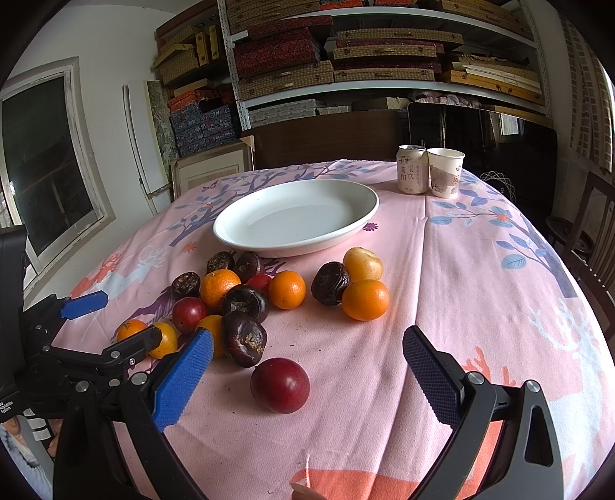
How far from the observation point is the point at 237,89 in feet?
3.493

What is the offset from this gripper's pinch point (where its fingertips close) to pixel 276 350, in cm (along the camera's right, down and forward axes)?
(-3.0, 4.0, 6.5)

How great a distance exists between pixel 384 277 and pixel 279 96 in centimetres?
126.6

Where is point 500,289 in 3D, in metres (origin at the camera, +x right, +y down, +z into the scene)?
(0.201, 0.028, 0.188)

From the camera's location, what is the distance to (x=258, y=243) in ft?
1.092

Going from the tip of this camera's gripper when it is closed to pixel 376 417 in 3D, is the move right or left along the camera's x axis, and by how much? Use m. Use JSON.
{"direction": "right", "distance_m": 0.044}

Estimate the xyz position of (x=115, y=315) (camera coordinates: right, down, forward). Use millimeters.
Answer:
(-289, 79, 259)

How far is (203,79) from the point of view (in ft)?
3.817

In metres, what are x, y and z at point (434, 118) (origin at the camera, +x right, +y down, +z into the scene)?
(0.602, -0.690, 0.868)

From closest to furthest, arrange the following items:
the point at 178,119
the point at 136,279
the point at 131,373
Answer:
the point at 131,373, the point at 136,279, the point at 178,119

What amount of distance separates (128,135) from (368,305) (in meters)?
1.671

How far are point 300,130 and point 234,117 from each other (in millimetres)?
483

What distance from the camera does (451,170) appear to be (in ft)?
1.116

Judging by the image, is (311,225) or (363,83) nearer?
(311,225)

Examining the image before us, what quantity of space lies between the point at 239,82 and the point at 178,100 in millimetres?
577

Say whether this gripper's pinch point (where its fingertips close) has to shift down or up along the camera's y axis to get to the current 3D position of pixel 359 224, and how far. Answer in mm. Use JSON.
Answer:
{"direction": "up", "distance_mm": 82}

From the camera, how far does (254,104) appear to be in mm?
1119

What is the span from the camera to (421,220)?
32.9 centimetres

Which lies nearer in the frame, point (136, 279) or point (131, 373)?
point (131, 373)

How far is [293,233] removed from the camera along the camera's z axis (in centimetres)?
34.2

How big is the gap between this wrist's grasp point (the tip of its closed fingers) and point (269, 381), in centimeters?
4.8

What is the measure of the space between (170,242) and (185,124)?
1.419 meters

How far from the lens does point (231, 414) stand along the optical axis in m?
0.145

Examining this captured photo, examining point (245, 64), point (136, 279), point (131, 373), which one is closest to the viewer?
point (131, 373)

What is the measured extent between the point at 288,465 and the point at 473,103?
1615 mm

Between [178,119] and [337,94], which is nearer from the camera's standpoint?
[337,94]

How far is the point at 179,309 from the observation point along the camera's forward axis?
0.680ft
